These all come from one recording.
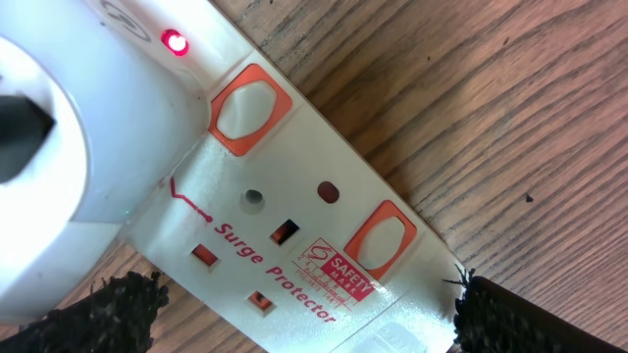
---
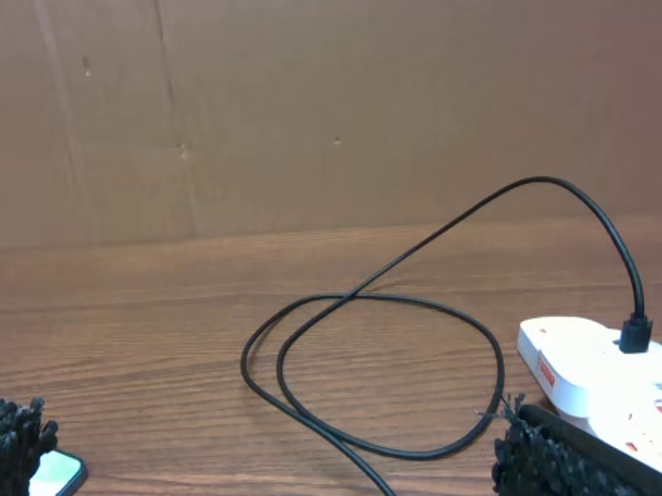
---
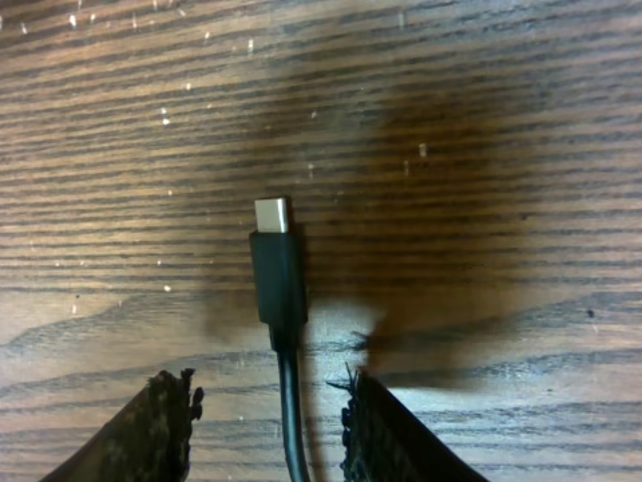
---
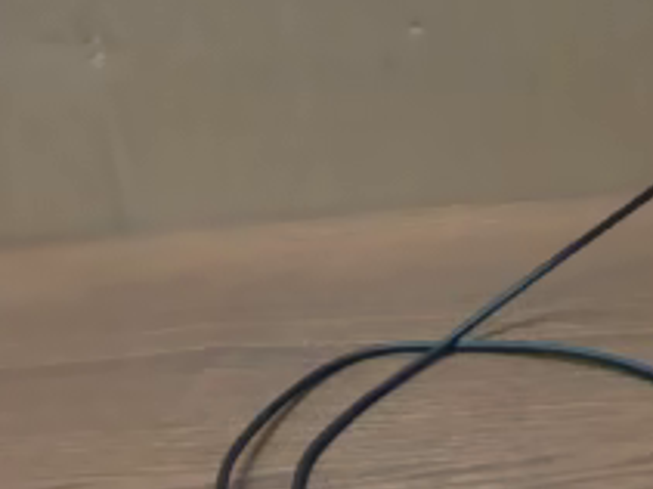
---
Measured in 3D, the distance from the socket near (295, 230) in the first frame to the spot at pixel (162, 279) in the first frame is 69 mm.
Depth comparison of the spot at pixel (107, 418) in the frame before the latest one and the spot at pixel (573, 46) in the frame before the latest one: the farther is the spot at pixel (107, 418) in the frame before the latest one.
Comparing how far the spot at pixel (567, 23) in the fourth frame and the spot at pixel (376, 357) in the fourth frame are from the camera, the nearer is the spot at pixel (376, 357) in the fourth frame.
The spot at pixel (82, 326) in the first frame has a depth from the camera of 65 mm.
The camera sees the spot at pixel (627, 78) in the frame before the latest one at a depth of 75 mm.
